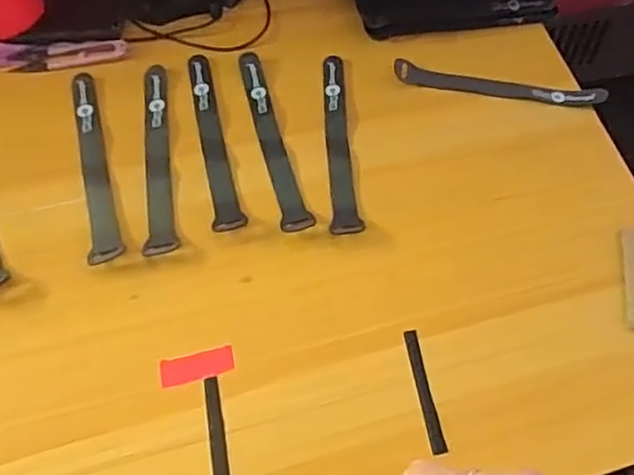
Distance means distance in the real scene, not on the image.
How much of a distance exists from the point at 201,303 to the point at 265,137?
156 millimetres

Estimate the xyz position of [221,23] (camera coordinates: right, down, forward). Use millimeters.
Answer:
(-90, -208, 632)

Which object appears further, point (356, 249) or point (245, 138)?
point (245, 138)

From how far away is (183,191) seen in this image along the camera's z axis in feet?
1.783

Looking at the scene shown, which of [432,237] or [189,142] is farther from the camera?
[189,142]

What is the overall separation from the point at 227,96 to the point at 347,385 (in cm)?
27.7

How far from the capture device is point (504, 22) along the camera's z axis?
24.36 inches

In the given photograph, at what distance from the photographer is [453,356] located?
1.588ft

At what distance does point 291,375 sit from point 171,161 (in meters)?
0.209

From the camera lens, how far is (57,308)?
49.9 cm

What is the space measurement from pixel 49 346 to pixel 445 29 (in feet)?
1.442

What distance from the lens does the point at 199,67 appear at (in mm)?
604

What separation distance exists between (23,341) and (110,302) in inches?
2.34

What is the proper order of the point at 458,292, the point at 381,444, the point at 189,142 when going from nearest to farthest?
the point at 381,444 < the point at 458,292 < the point at 189,142

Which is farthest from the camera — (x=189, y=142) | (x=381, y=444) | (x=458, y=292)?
(x=189, y=142)

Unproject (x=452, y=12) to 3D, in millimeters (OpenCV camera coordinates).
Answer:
(137, -226, 628)

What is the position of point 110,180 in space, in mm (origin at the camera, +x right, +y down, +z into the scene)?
(-164, -49, 553)

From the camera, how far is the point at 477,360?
487 millimetres

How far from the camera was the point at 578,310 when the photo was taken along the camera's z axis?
48.9cm

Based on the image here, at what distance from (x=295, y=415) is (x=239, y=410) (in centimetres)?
3.8

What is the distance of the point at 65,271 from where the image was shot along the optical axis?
0.513 meters

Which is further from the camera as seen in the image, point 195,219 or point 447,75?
point 447,75

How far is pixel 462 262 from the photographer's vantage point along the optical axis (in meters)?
0.504
